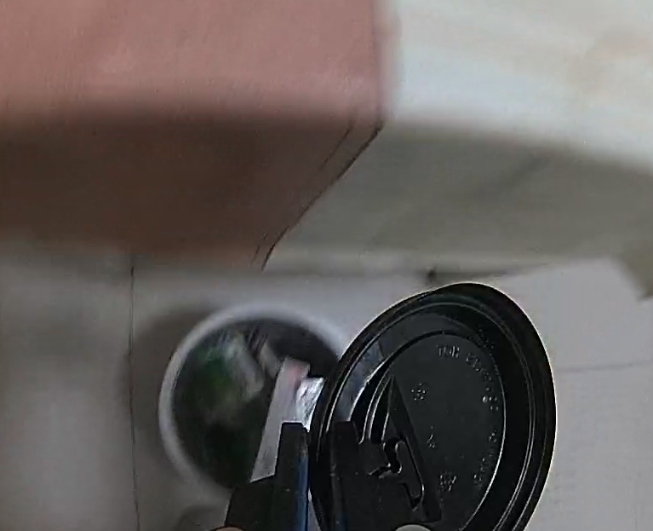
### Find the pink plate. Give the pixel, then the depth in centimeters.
not in the image

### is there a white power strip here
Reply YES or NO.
NO

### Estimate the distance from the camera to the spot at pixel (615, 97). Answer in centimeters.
roughly 24.9 cm

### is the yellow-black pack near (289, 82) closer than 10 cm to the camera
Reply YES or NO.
can't see any yellow-black pack

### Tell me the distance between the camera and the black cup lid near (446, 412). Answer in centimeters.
roughly 15.3 cm

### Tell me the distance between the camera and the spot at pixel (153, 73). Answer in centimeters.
roughly 19.0 cm

